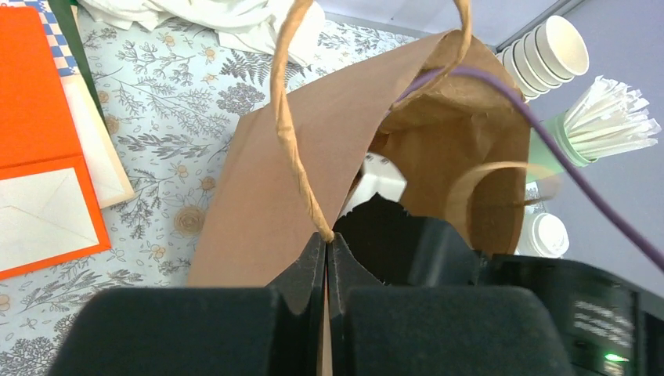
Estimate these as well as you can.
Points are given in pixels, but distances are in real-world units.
[request] Kindly provide the distance between the spot at pixel (20,83) and the spot at pixel (336,267).
[reply] around 42.6cm
[request] What's the distance from my viewpoint to the spot at pixel (113,46)?
[reply] around 45.2cm
[request] distance from camera to the spot at pixel (189,95)?
[reply] around 47.9cm
[request] Depth to the spot at pixel (336,267), please.
[reply] around 9.9cm
[request] Measure the straight-line distance from the spot at pixel (478,58) to the spot at pixel (507,276).
[reply] around 16.2cm
